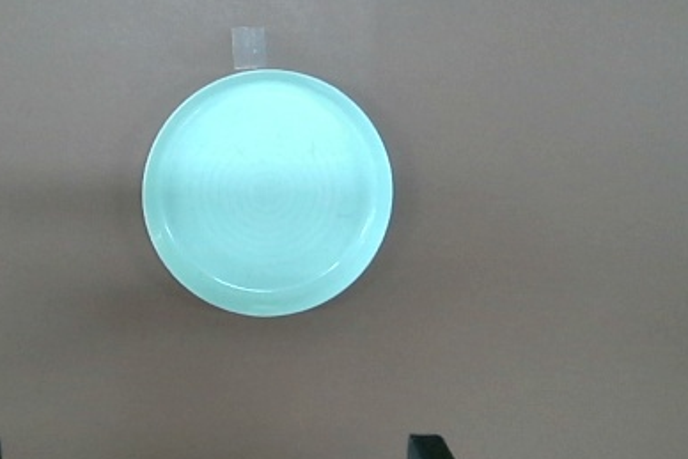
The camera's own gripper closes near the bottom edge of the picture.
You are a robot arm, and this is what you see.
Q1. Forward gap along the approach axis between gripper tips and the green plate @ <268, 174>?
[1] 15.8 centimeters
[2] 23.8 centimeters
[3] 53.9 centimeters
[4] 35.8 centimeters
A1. [4] 35.8 centimeters

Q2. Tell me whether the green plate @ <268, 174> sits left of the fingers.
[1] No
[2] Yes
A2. [1] No

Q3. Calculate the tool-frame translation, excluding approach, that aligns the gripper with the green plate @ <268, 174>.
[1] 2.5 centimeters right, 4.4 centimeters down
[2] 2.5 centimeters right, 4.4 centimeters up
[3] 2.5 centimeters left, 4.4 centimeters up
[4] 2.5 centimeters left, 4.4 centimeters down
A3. [2] 2.5 centimeters right, 4.4 centimeters up

